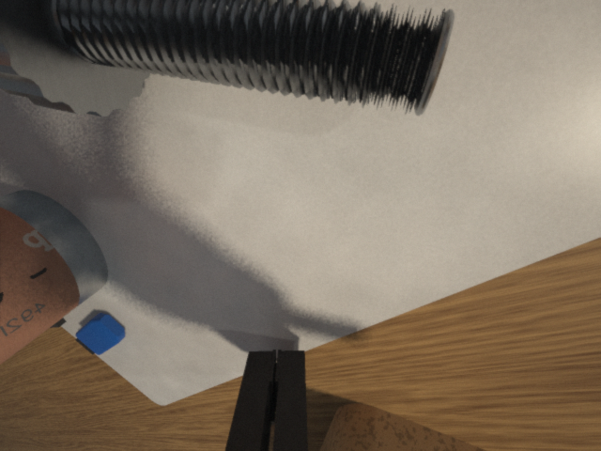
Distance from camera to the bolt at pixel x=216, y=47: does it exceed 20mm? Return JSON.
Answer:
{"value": true}
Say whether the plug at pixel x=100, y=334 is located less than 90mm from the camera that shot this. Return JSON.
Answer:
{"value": false}
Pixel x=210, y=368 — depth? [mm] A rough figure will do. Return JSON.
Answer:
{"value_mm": 154}
